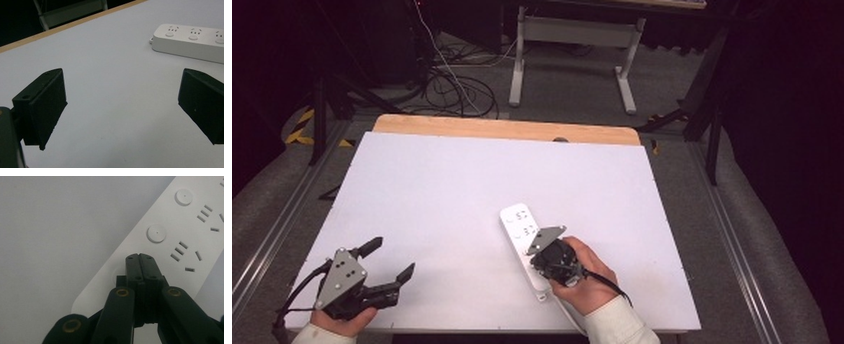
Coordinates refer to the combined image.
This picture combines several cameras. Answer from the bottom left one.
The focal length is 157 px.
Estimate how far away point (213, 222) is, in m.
0.13
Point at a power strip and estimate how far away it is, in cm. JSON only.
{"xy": [188, 217], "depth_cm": 13.0}
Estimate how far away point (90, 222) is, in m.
0.15
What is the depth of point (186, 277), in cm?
11.8
